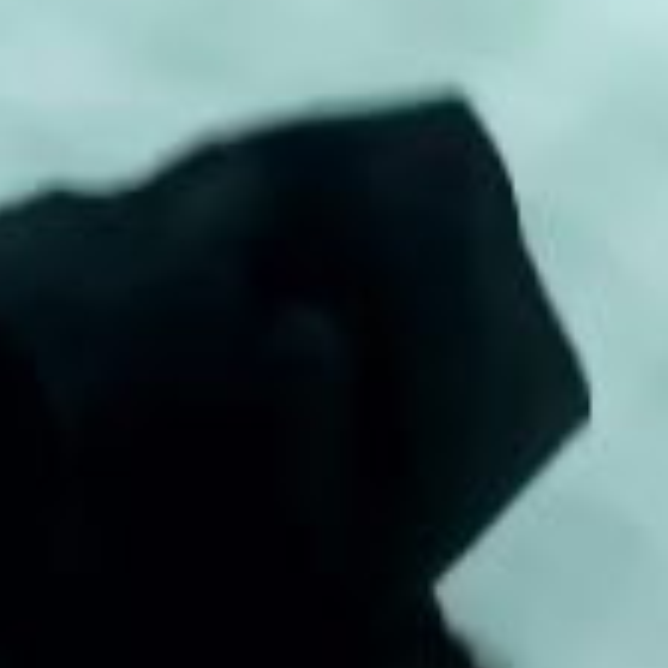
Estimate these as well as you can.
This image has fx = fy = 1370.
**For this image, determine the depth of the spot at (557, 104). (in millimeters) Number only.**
519

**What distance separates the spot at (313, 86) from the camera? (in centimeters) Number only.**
52.8

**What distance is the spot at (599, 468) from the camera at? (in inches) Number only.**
18.9

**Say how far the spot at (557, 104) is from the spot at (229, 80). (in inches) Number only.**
4.9

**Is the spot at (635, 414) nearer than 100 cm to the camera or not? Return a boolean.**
true

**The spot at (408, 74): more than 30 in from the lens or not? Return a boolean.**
false

